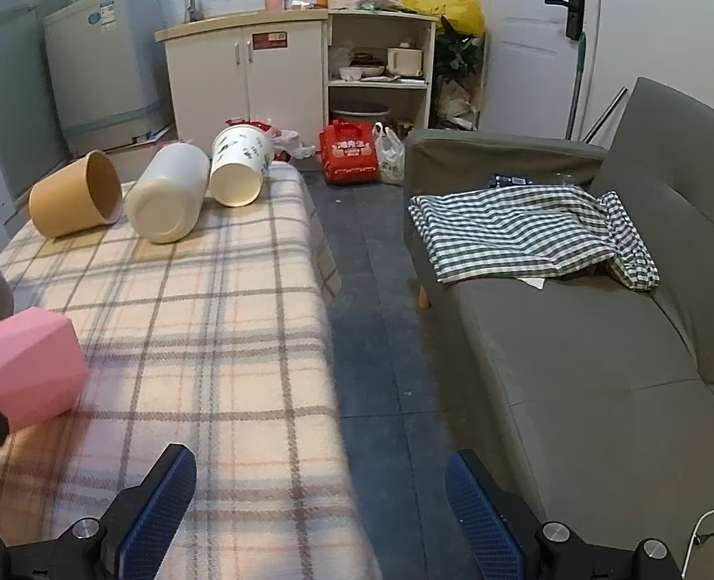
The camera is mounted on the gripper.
Looking at this photo, what's the depth of pixel x=279, y=168? (Unit: centimetres) Format: JSON
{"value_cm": 47.0}
Which one's nearer, pixel x=252, y=143 or pixel x=258, y=96? Format: JSON
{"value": "pixel x=252, y=143"}
Which one's further back, pixel x=389, y=190 or pixel x=621, y=499? Format: JSON
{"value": "pixel x=389, y=190"}
checking depth order, pixel x=550, y=483 or pixel x=139, y=87 nearer the camera? Format: JSON
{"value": "pixel x=550, y=483"}
How far is pixel x=389, y=190 away from pixel x=279, y=168? (Unit: centimetres) Format: JSON
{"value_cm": 127.1}
